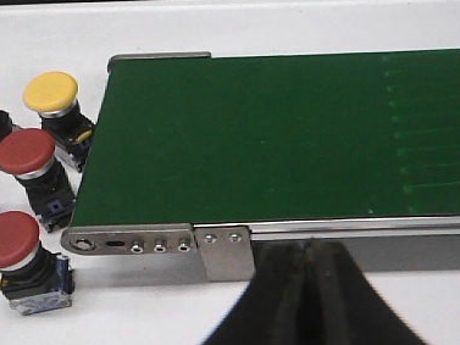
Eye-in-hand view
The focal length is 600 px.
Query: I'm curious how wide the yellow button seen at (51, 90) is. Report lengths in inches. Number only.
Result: 1.5
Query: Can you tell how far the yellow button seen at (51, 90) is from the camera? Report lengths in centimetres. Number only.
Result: 43.2
